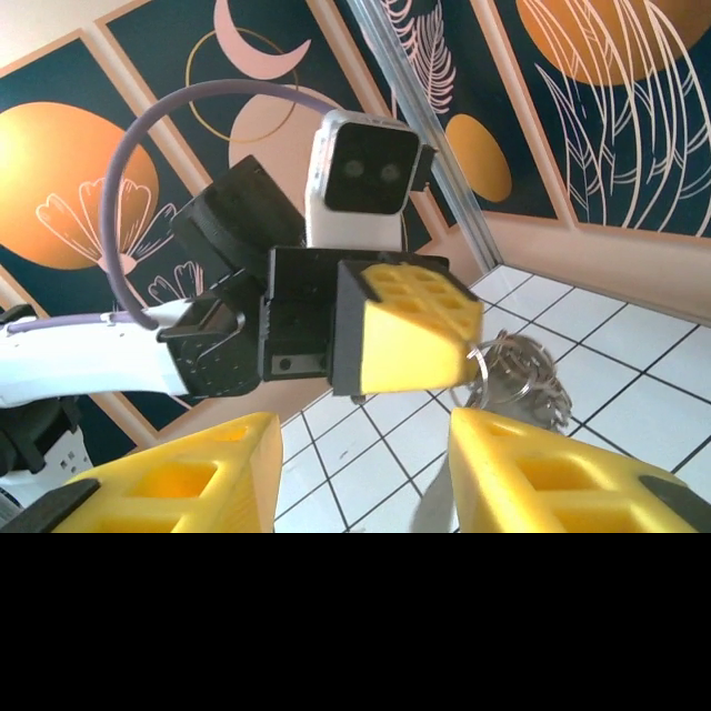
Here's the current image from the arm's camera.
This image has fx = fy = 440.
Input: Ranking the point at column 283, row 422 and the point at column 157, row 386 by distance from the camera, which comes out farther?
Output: the point at column 283, row 422
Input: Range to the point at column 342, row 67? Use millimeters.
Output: 796 mm
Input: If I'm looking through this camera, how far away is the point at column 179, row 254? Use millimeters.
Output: 771 mm
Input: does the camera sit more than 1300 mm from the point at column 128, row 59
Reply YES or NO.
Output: NO
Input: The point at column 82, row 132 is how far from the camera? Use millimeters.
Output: 686 mm
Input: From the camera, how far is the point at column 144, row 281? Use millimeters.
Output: 761 mm
